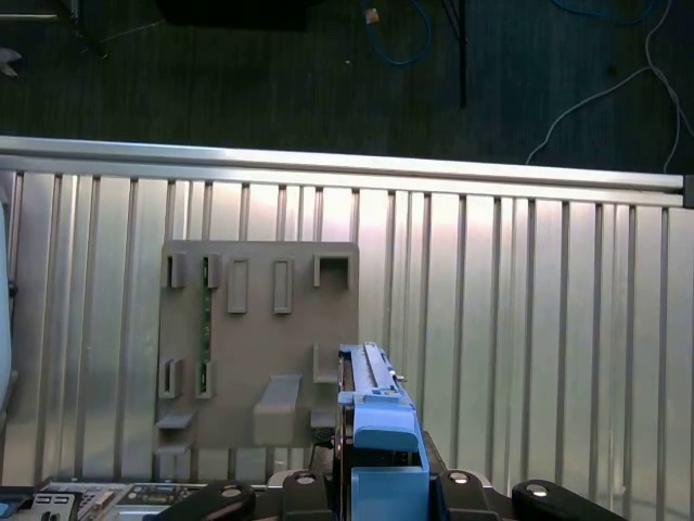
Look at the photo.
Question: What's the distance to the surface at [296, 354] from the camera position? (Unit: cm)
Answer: Roughly 44.8 centimeters

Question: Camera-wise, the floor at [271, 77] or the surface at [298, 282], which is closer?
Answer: The surface at [298, 282]

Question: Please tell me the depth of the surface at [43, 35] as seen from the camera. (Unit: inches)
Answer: Roughly 50.0 inches

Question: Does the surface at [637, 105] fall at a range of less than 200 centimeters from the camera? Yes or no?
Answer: Yes

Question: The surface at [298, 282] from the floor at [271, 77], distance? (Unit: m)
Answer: Roughly 1.050 meters

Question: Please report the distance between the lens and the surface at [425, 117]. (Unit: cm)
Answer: Roughly 132.4 centimeters

